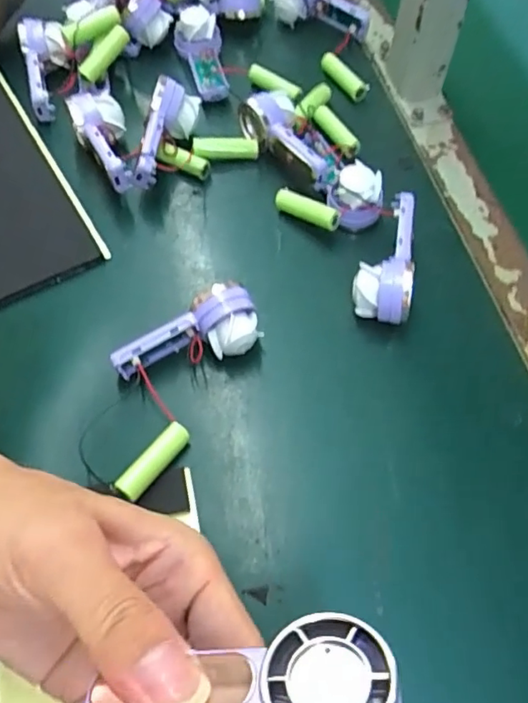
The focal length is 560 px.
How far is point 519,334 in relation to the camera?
37.3 cm

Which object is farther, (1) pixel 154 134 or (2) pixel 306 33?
(2) pixel 306 33

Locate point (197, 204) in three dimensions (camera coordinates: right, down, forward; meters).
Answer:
(-0.049, -0.110, 0.426)

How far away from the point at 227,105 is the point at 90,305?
22.0 cm

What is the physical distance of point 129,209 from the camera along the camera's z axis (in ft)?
1.40

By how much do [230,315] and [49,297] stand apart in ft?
0.45

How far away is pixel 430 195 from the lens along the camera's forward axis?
1.425ft

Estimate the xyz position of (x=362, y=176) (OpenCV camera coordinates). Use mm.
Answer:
(69, -122, 393)

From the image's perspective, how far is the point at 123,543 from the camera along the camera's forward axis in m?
0.20

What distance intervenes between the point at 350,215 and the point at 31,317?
0.23 metres

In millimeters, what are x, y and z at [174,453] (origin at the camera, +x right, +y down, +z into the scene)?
(-53, 60, 329)

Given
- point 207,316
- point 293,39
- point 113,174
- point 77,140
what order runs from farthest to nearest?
point 293,39 > point 77,140 > point 113,174 > point 207,316

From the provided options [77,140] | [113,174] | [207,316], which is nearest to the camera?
[207,316]

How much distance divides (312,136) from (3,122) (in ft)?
0.86

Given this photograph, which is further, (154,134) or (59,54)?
(59,54)

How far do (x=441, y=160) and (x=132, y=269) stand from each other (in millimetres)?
259

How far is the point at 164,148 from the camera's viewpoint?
432 mm

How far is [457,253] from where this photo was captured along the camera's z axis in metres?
0.41

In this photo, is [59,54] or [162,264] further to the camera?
[59,54]

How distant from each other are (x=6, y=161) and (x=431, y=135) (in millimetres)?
370

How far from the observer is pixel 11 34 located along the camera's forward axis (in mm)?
494

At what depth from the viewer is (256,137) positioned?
0.45 metres

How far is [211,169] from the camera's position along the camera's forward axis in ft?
1.44
